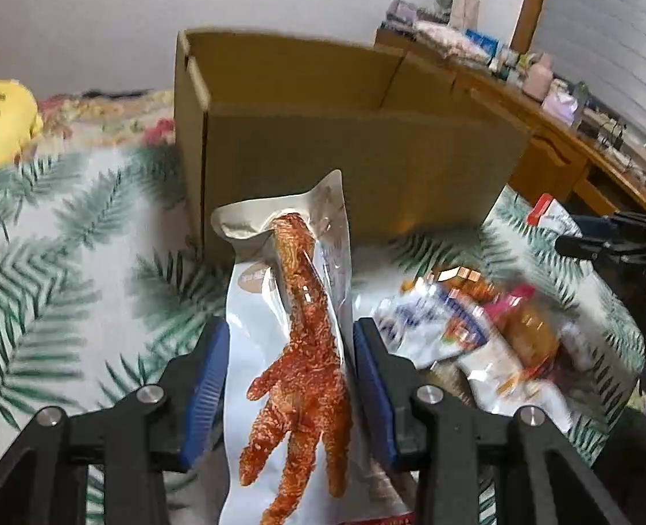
3D distance between the palm-leaf tablecloth @ column 27, row 290 and the spot at pixel column 258, row 170 ... 18.9 cm
camera range to the spot at pixel column 444, row 400 ... 7.8 cm
viewer distance to the palm-leaf tablecloth @ column 27, row 290 ... 18.6 cm
camera depth of the spot at pixel column 283, row 65 ... 37.5 cm
the spot at pixel column 532, row 151 z distance from camera ... 127.0 cm
distance camera to the spot at pixel column 258, row 170 ... 20.0 cm
